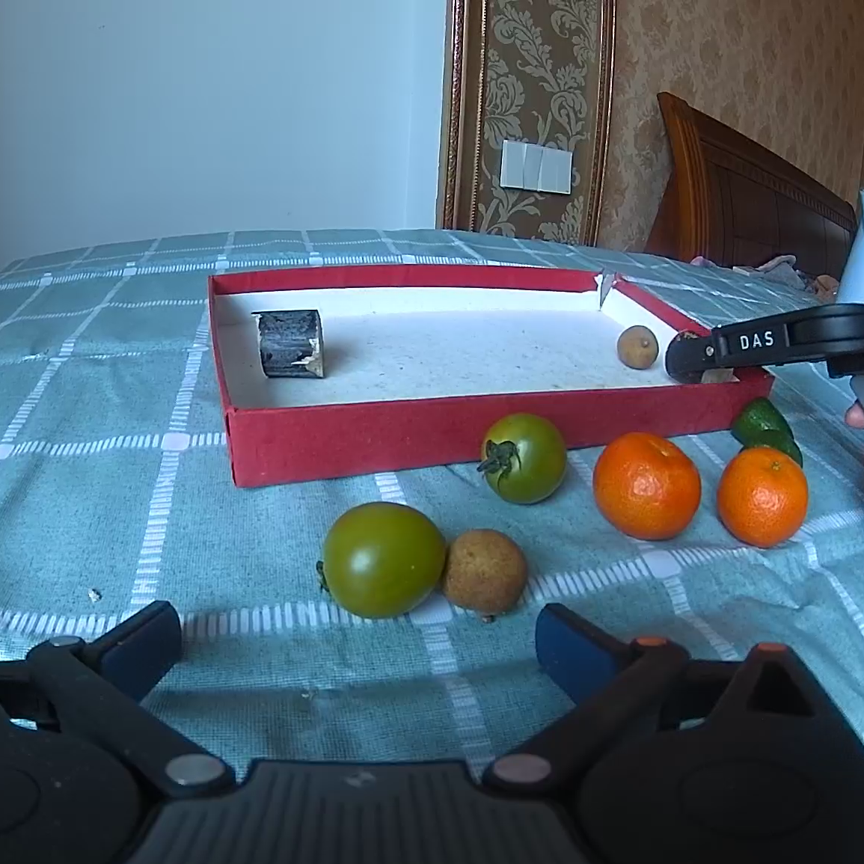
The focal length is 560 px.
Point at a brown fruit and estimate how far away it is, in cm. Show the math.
Position in the image: (485, 573)
Opposite edges: (467, 610), (502, 533)
Apparent size = √((502 - 467)² + (610 - 533)²) = 85 px
Real size ≈ 2.5 cm
Distance from the camera = focal length · real size / apparent size = 560 · 2.5 / 85 = 16.5 cm
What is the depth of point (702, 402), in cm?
25.3
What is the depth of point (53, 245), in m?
0.716
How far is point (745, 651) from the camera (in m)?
0.145
